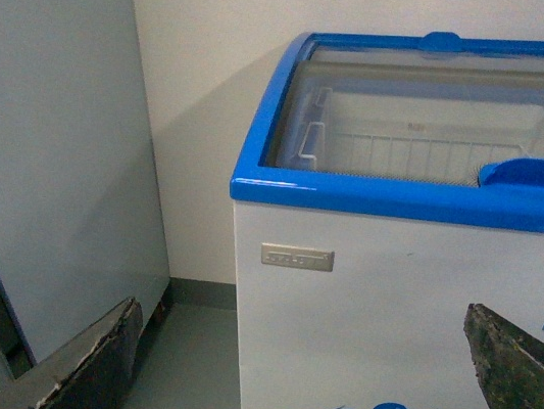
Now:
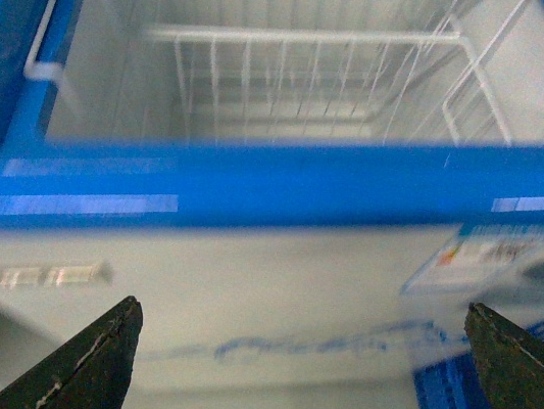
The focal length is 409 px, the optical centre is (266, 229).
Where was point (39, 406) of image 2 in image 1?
on the gripper
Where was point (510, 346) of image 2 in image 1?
on the gripper
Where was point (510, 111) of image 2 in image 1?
out of view
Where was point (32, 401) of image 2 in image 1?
on the gripper
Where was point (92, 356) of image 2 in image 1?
on the gripper
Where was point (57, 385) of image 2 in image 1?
on the gripper
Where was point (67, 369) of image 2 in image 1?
on the gripper
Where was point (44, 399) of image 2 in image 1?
on the gripper
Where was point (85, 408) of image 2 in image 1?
on the gripper
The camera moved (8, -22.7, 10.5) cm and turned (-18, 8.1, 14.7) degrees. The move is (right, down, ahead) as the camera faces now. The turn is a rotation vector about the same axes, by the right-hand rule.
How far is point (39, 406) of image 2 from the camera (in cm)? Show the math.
Match in image 1: it moves with the camera, so can't triangulate
Depth by eye: about 6.4 cm
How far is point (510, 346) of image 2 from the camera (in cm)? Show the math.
Match in image 1: it moves with the camera, so can't triangulate
Depth by eye: about 8.3 cm
